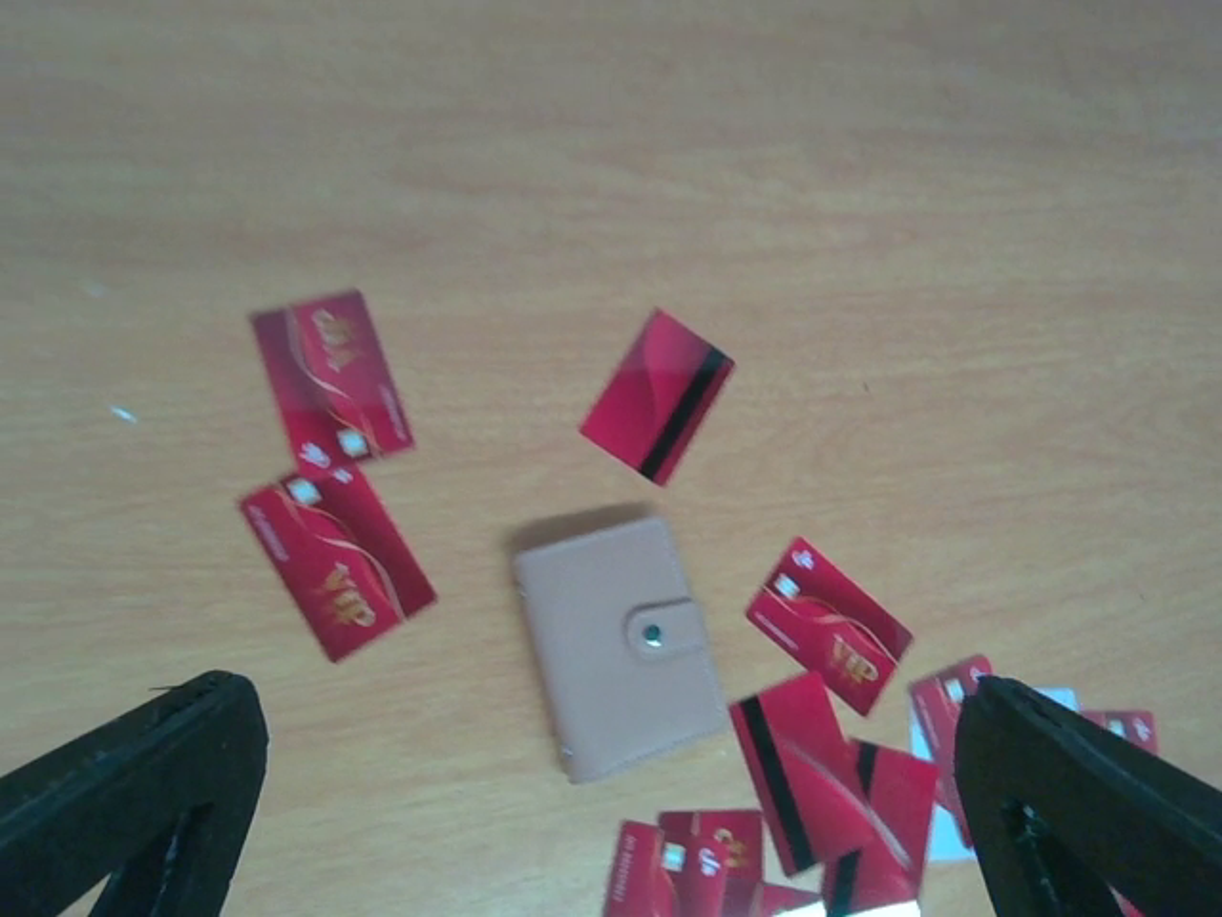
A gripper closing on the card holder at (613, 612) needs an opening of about 7.8 centimetres.
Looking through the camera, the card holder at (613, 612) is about 34.5 centimetres away.
